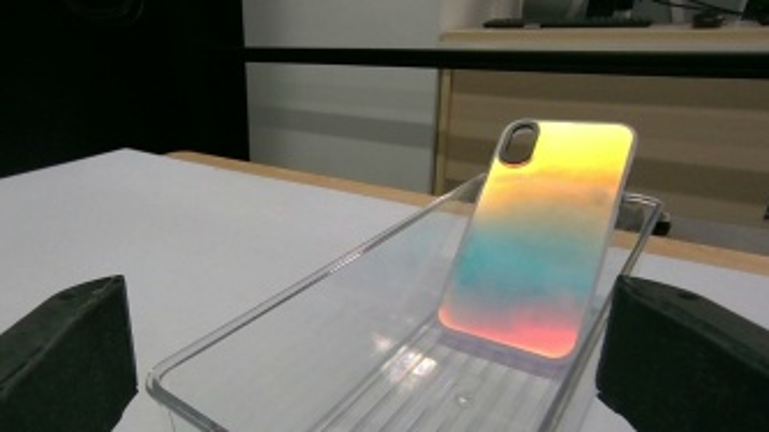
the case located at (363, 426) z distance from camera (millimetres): 221
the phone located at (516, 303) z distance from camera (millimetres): 260
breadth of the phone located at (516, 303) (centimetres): 6.9
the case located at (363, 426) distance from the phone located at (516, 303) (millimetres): 105
